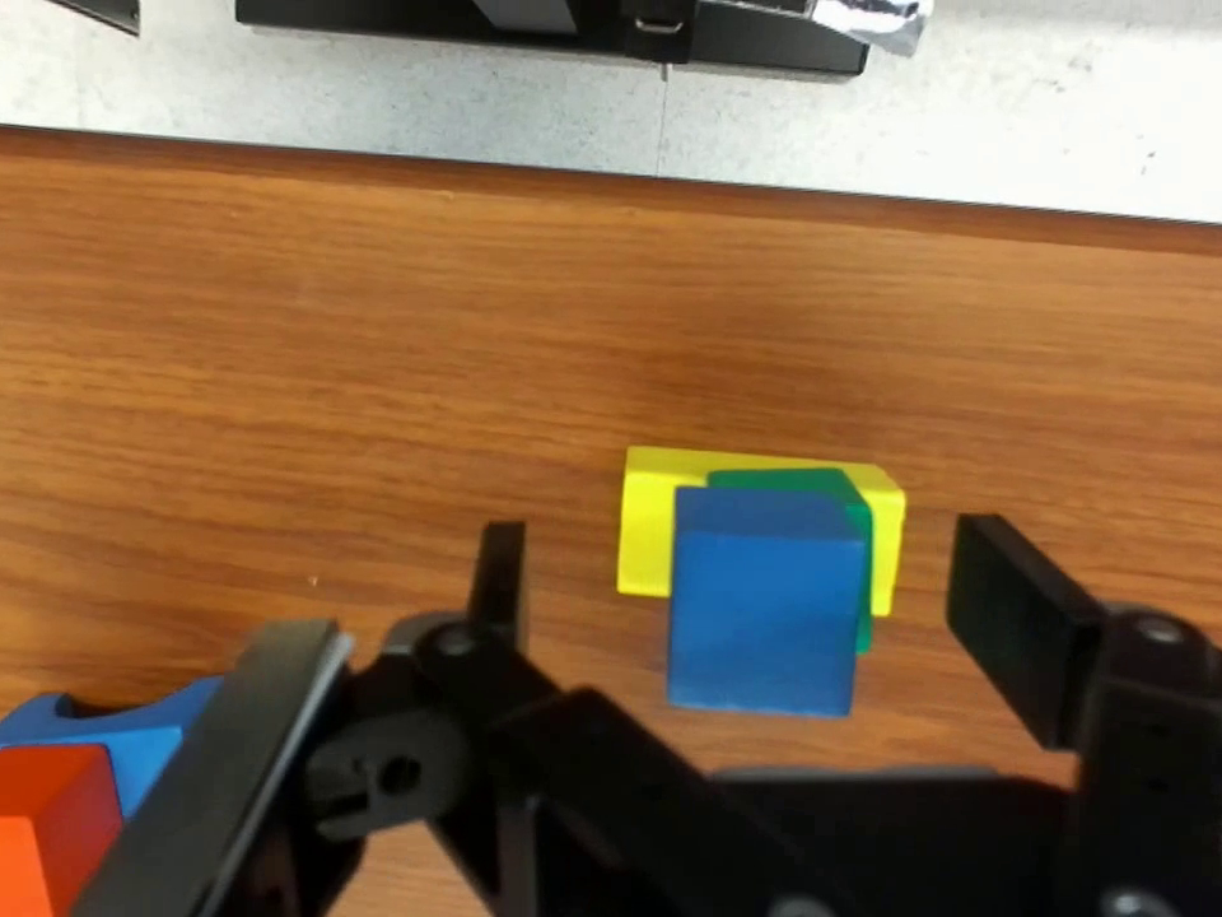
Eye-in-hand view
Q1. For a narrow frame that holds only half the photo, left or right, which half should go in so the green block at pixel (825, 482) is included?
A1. right

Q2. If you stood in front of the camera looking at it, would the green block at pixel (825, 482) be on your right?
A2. no

